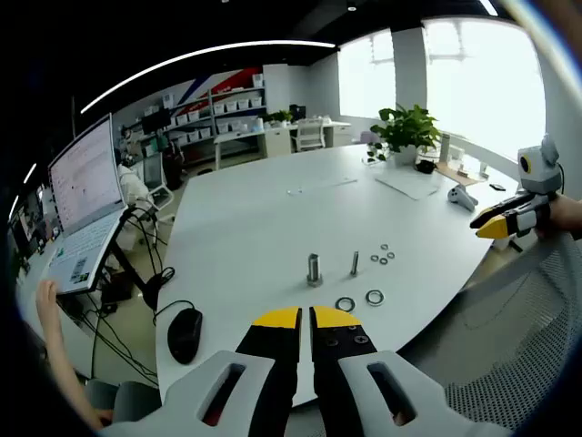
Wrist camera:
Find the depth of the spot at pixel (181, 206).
73.6 cm
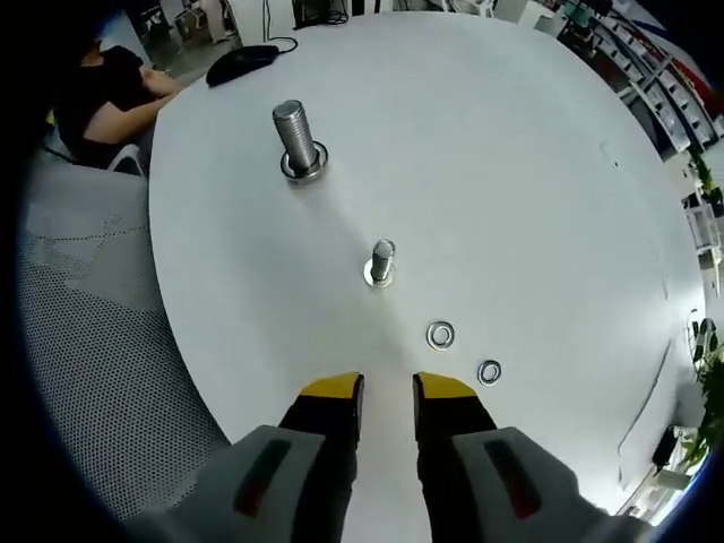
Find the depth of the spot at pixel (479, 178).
18.3 cm
